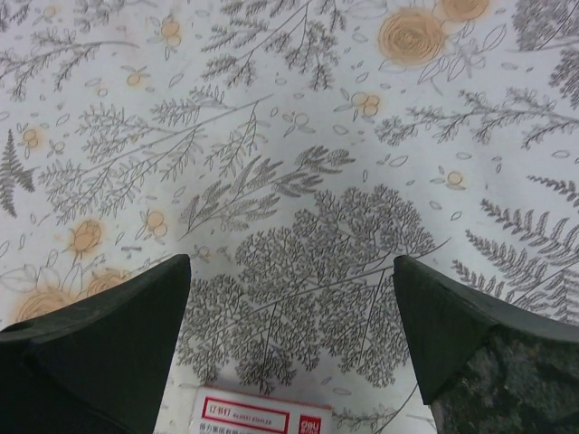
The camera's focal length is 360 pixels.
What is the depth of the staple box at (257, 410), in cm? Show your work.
True span ≈ 7.0 cm
Opposite edges: (193, 410), (330, 410)
Apparent span = 330 - 193 = 137 px
Depth = focal length * true span / apparent span = 360 * 7.0 / 137 = 18.4 cm
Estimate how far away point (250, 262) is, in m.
0.20
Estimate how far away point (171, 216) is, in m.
0.21
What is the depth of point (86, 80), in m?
0.24
